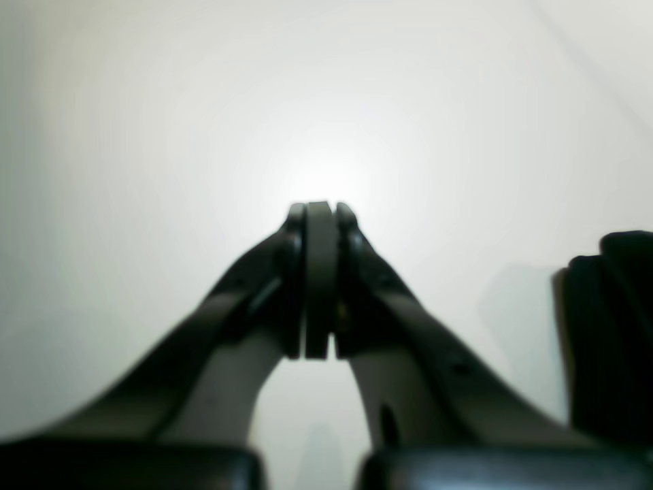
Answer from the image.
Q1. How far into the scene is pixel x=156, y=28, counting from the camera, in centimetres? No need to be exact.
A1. Its depth is about 25 centimetres.

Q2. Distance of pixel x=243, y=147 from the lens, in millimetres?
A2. Roughly 229 millimetres.

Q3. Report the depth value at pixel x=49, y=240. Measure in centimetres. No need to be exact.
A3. It's 19 centimetres away.

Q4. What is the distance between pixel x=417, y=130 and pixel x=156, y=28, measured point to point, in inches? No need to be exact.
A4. roughly 8 inches

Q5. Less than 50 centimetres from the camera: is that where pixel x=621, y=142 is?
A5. yes

